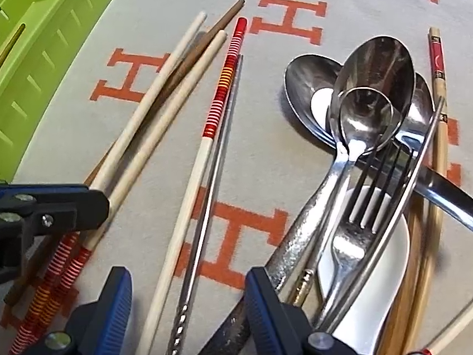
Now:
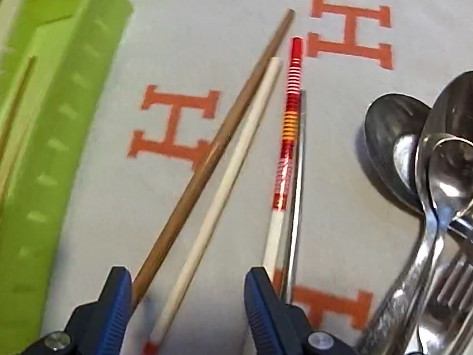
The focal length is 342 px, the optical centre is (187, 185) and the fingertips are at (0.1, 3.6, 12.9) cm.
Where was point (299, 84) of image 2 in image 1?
[238, 49]
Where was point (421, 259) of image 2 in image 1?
[331, 183]
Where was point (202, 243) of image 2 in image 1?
[139, 165]
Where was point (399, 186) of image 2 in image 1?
[314, 126]
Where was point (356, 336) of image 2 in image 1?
[272, 251]
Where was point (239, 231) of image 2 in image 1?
[171, 156]
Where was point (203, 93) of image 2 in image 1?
[160, 55]
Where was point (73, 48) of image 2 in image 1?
[61, 9]
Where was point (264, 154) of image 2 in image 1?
[201, 98]
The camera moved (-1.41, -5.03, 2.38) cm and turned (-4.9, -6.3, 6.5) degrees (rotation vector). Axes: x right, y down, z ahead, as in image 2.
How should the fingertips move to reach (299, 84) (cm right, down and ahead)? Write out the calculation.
In image 1: (238, 49)
Lens distortion: large, but it has little effect on this depth
Without the rotation = (238, 49) rotated by (4.9, 6.3, -6.5) degrees = (261, 3)
Parallax in y = 3 - 84 = -81 px
Pixels from centre = 3 - 185 = -182 px
Depth = (focal length · move down - pixels from centre · move ahead) / parallax = (342 · (-5.03) - (-182) · 2.38) / (-81) = (-1720.26 - (-433.16)) / (-81) = -1287.1 / (-81) = 15.9 cm
Right of the camera ≈ 5.6 cm
Down from the camera ≈ -5.1 cm
Offset = (right, down, depth) - fingertips = (5.6, -5.1, 15.9) - (0.1, 3.6, 12.9) = (5.5, -8.7, 3.0) cm
If I closed now, would that point be between the fingertips? no
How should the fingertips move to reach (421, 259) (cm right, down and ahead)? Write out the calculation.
In image 1: (331, 183)
Lens distortion: too large to triangulate
Depth ≈ 11.0 cm
Right of the camera ≈ 9.3 cm
Down from the camera ≈ 2.9 cm
Offset = (right, down, depth) - fingertips = (9.3, 2.9, 11.0) - (0.1, 3.6, 12.9) = (9.2, -0.7, -1.9) cm
If I closed now, would that point be between the fingertips? no
